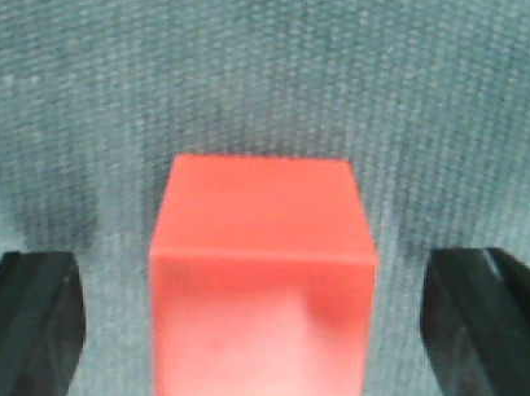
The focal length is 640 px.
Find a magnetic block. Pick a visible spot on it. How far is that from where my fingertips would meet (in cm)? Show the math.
Where the fingertips would meet: at (244, 279), depth ~ 12.0 cm
Magnetic block: at (263, 258), depth ~ 9.1 cm
Ahead = object depth - fingertip depth = 9.1 - 12.0 = -2.9 cm
Right of the fingertips ~ 0.3 cm
Down from the fingertips ~ -1.0 cm
Distance = sqrt(ahead**2 + right**2 + down**2) = sqrt((-2.9)**2 + 0.3**2 + (-1.0)**2) = 3.1 cm
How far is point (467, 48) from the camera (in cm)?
10.8
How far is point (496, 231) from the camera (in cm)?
12.1
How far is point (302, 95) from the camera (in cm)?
11.2
